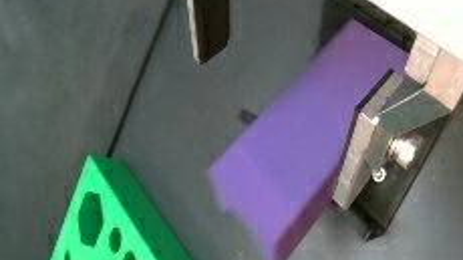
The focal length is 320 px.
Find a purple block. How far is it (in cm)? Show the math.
Position in the image: (280, 176)
Endpoints: (243, 220), (383, 38)
Apparent size = sqrt((383 - 243)^2 + (220 - 38)^2) = 230 px
Physical size: about 15.0 cm
Distance = focal length * physical size / apparent size = 320 * 15.0 / 230 = 20.9 cm
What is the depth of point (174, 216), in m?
0.38
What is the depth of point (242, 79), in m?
0.34
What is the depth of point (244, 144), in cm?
20.7
